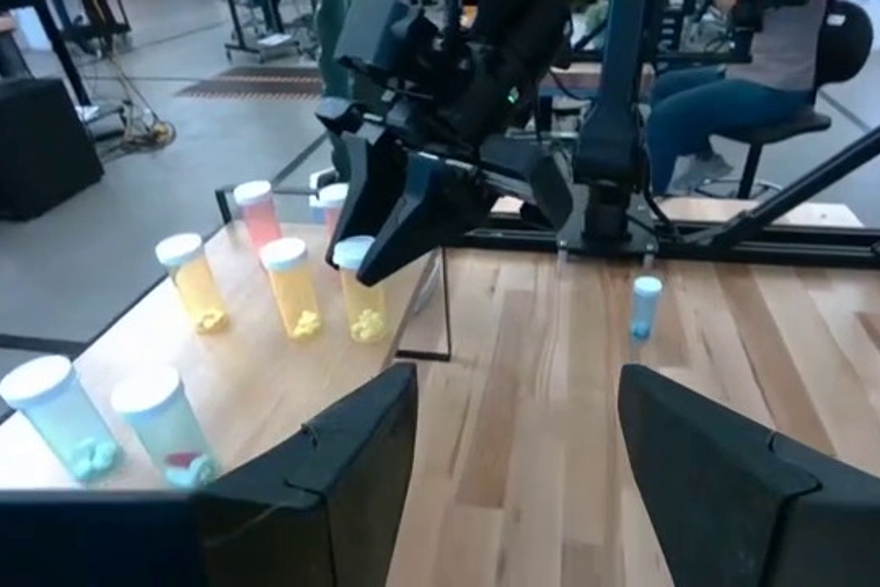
In the image, the sideways direction toward the pink white-capped bottle at x=255, y=198 for the gripper is left.
With respect to the yellow medicine bottle at x=284, y=253, the white cap at x=41, y=375 is positioned to the left in the frame.
Pushing the pink white-capped bottle at x=255, y=198 to the white cap at x=41, y=375 moves it, in depth from the camera, closer
Toward the white cap at x=41, y=375, the yellow medicine bottle at x=284, y=253 must move in the image in this vertical direction: down.
